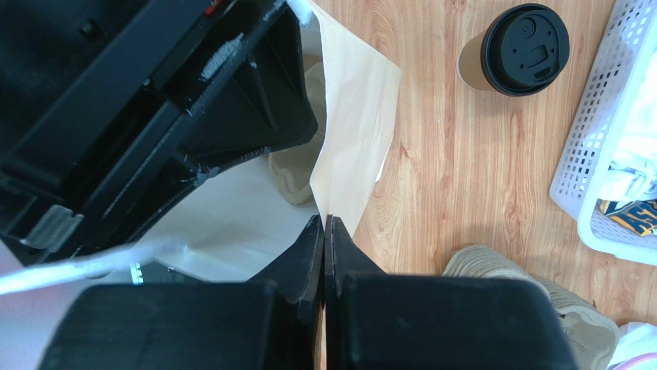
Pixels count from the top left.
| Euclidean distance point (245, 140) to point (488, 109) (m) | 0.40 |
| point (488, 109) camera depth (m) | 0.44 |
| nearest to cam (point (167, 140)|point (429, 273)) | point (167, 140) |
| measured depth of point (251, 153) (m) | 0.13 |
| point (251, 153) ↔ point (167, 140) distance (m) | 0.05 |
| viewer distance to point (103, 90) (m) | 0.07 |
